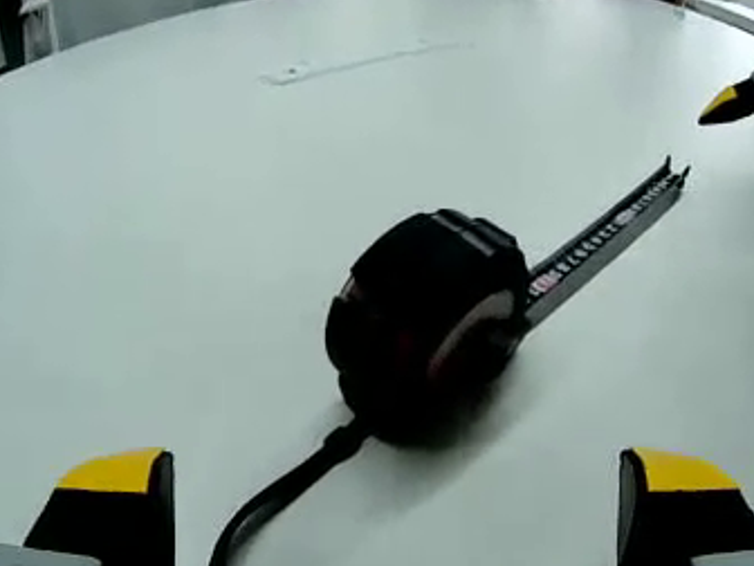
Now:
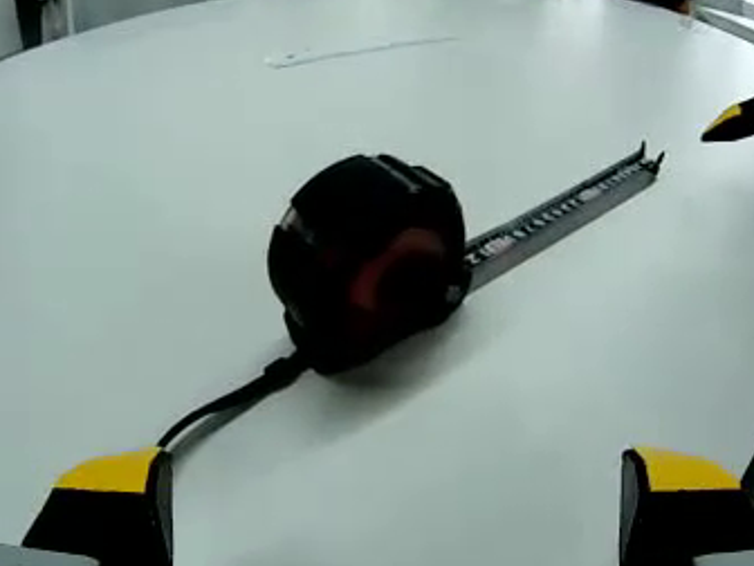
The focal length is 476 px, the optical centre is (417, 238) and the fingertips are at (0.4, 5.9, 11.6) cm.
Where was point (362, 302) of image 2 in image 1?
[435, 374]
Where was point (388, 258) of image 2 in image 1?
[461, 328]
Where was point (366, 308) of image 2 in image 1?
[438, 379]
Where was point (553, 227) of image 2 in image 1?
[595, 257]
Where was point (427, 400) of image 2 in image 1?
[495, 458]
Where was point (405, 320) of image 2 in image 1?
[469, 379]
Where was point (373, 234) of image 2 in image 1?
[446, 305]
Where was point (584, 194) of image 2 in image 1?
[620, 217]
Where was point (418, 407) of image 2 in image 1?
[487, 467]
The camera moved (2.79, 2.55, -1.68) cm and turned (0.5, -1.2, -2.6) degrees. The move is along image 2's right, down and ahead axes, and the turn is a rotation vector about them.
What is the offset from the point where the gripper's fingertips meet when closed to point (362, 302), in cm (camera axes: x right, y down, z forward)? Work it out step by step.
Same point in image 1: (435, 374)
Lens distortion: small
Corrected for the turn = (435, 374) rotated by (-0.5, 1.2, 2.6) degrees = (439, 380)
Parallax in y = 380 - 302 = 78 px
Pixels from centre = 380 - 238 = 142 px
Depth = (focal length * move down - pixels from centre * move ahead) / parallax = (476 * 2.55 - 142 * (-1.68)) / 78 = (1213.8 - (-238.56)) / 78 = 1452.36 / 78 = 18.6 cm
Right of the camera = (x - centre x) * depth / focal length = (362 - 417) * 18.6 / 476 = -2.1 cm
Down from the camera = (y - centre y) * depth / focal length = (302 - 238) * 18.6 / 476 = 2.5 cm
From the fingertips = (right, down, depth) - fingertips = (-2.1, 2.5, 18.6) - (0.4, 5.9, 11.6) = (-2.5, -3.4, 7.0) cm
Would closing now pinch that exact spot? no
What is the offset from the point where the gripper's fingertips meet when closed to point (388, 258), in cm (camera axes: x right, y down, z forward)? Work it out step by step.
Same point in image 1: (461, 328)
Lens distortion: small
Corrected for the turn = (461, 328) rotated by (-0.5, 1.2, 2.6) degrees = (467, 335)
Parallax in x = 467 - 388 = 79 px
Pixels from centre = 467 - 417 = 50 px
Depth = (focal length * move right - pixels from centre * move ahead) / parallax = (476 * 2.79 - 50 * (-1.68)) / 79 = (1328.04 - (-84)) / 79 = 1412.04 / 79 = 17.9 cm
Right of the camera = (x - centre x) * depth / focal length = (388 - 417) * 17.9 / 476 = -1.1 cm
Down from the camera = (y - centre y) * depth / focal length = (258 - 238) * 17.9 / 476 = 0.8 cm
From the fingertips = (right, down, depth) - fingertips = (-1.1, 0.8, 17.9) - (0.4, 5.9, 11.6) = (-1.5, -5.1, 6.3) cm
Would closing now pinch that exact spot? no
